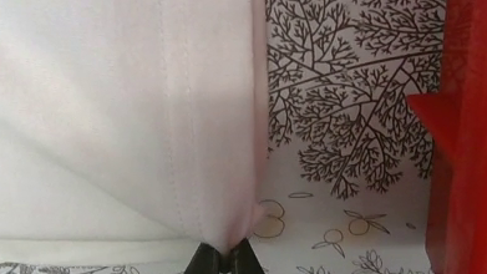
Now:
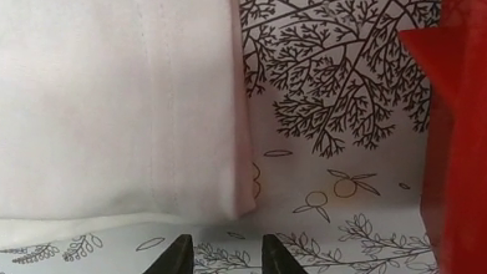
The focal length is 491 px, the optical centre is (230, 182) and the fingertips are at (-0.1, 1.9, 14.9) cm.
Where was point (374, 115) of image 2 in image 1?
[384, 163]
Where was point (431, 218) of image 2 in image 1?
[435, 255]
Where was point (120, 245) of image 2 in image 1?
out of view
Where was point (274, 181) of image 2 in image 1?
[297, 219]
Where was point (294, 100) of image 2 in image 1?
[316, 149]
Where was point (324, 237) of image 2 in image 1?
[339, 271]
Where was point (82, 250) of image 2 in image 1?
out of view
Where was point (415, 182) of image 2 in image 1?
[420, 222]
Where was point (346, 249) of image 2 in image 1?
out of view
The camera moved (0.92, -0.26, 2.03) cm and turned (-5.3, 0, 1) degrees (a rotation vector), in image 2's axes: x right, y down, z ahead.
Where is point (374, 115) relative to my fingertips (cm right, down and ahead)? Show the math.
In image 1: (384, 163)
Lens distortion: small
With the camera's turn undone = (384, 163) rotated by (5.3, 0, -1) degrees = (385, 115)
Shift in x = 385 - 374 = 11 px
Pixels from centre = 385 - 230 = 155 px
Depth = (focal length * move right - pixels from centre * move ahead) / shift = (491 * 0.92 - 155 * 2.03) / 11 = (451.72 - 314.65) / 11 = 137.07 / 11 = 12.5 cm
Right of the camera = (x - centre x) * depth / focal length = (374 - 230) * 12.5 / 491 = 3.7 cm
Down from the camera = (y - centre y) * depth / focal length = (115 - 182) * 12.5 / 491 = -1.7 cm
From the fingertips = (right, down, depth) - fingertips = (3.7, -1.7, 12.5) - (-0.1, 1.9, 14.9) = (3.8, -3.6, -2.4) cm
Between the fingers? no
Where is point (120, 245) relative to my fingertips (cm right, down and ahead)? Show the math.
In image 1: out of view, so can't triangulate
Depth: about 16.0 cm
Right of the camera = (x - centre x) * depth / focal length = (120 - 230) * 16.0 / 491 = -3.6 cm
Down from the camera = (y - centre y) * depth / focal length = (245 - 182) * 16.0 / 491 = 2.1 cm
From the fingertips = (right, down, depth) - fingertips = (-3.6, 2.1, 16.0) - (-0.1, 1.9, 14.9) = (-3.5, 0.2, 1.1) cm
Between the fingers? maybe
